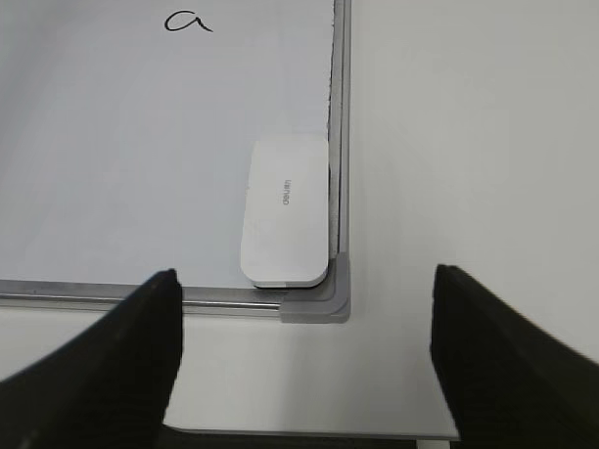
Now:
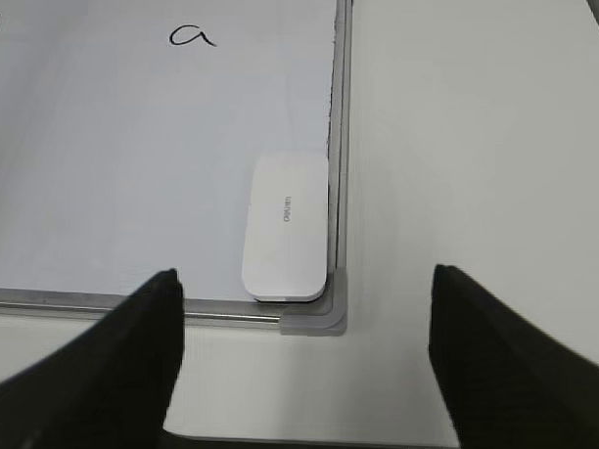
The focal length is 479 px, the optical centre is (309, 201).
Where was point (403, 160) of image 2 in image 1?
[407, 143]
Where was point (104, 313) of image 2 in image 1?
[97, 305]
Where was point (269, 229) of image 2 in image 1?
[268, 213]
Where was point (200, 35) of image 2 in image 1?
[195, 21]
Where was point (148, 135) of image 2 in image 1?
[143, 122]
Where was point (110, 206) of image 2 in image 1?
[103, 195]
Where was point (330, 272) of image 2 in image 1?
[332, 257]
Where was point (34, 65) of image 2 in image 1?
[27, 54]
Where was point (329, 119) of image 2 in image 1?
[329, 103]
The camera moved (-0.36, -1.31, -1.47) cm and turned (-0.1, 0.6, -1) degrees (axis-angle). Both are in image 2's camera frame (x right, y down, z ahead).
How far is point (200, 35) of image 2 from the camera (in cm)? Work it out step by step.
In image 1: (195, 21)
Lens distortion: small
Corrected for the turn = (195, 21) rotated by (0.1, -0.6, 1) degrees = (193, 18)
Parallax in y = 18 - 35 = -17 px
Pixels from centre = 18 - 201 = -183 px
Depth = (focal length * move down - pixels from centre * move ahead) / parallax = (479 * (-1.31) - (-183) * (-1.47)) / (-17) = (-627.49 - 269.01) / (-17) = -896.5 / (-17) = 52.7 cm
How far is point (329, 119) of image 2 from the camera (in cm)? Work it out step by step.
In image 1: (329, 103)
Lens distortion: small
Corrected for the turn = (329, 103) rotated by (0.1, -0.6, 1) degrees = (326, 102)
Parallax in y = 102 - 119 = -17 px
Pixels from centre = 102 - 201 = -99 px
Depth = (focal length * move down - pixels from centre * move ahead) / parallax = (479 * (-1.31) - (-99) * (-1.47)) / (-17) = (-627.49 - 145.53) / (-17) = -773.02 / (-17) = 45.5 cm
